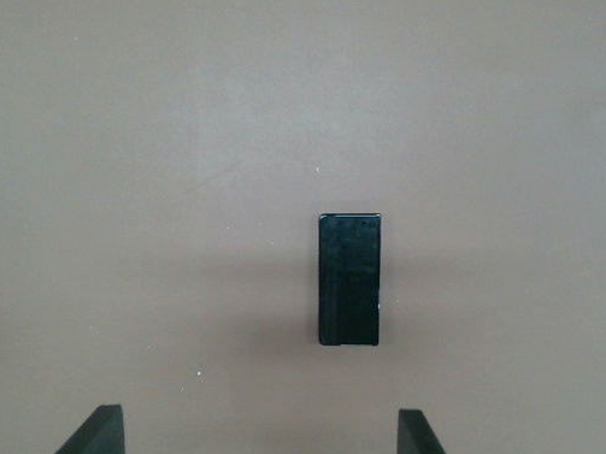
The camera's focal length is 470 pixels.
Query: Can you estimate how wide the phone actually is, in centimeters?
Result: 7.1 centimeters.
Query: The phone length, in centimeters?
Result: 15.5 centimeters.
